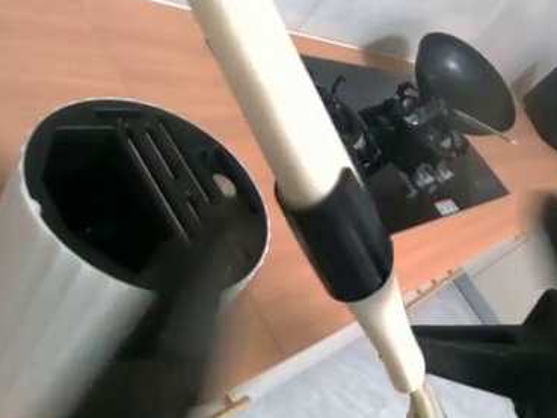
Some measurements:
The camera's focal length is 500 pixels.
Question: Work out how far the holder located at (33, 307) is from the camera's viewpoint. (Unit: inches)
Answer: I'd say 9.3 in.

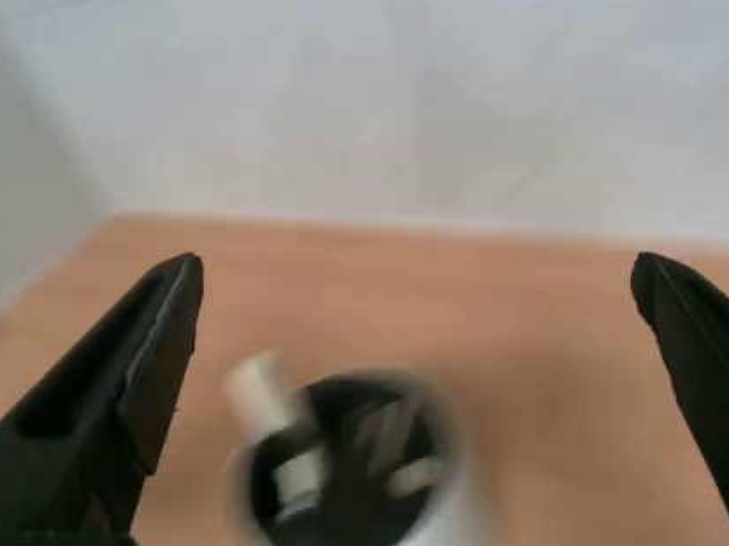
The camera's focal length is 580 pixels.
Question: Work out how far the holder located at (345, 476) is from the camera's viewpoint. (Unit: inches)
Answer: I'd say 14.9 in.

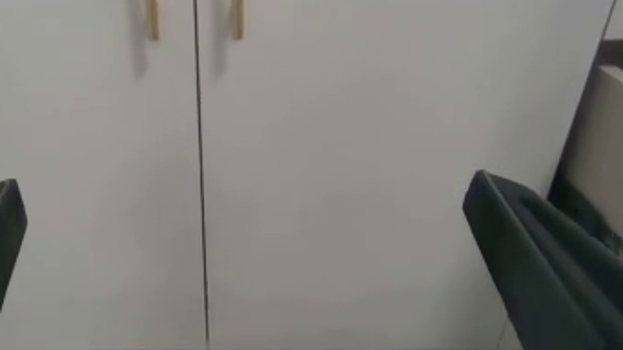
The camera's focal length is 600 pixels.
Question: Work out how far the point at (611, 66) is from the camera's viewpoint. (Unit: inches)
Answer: I'd say 26.3 in.

